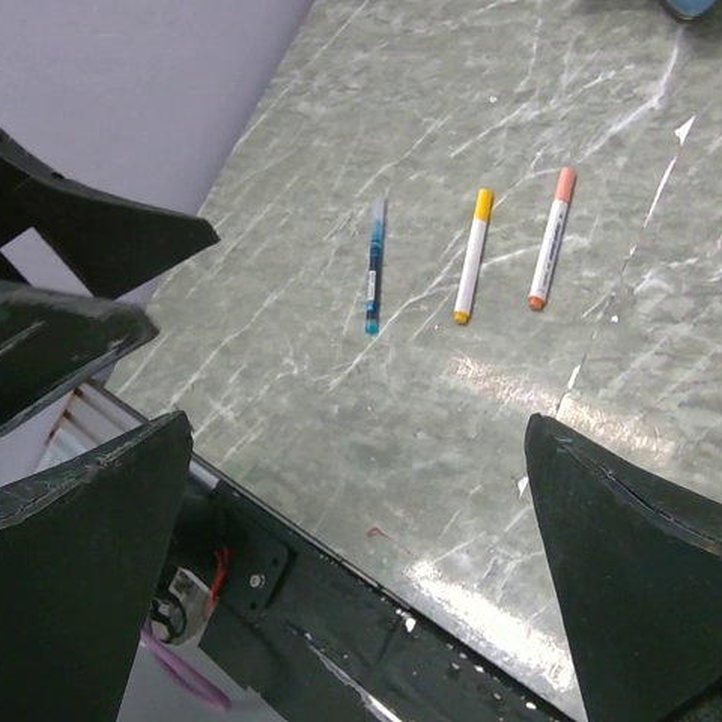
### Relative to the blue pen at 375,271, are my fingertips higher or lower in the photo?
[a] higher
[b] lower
b

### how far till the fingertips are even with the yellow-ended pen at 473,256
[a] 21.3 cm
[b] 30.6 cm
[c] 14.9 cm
b

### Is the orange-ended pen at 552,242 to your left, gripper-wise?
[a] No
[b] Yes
a

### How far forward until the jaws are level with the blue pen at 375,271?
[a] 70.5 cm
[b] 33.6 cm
b

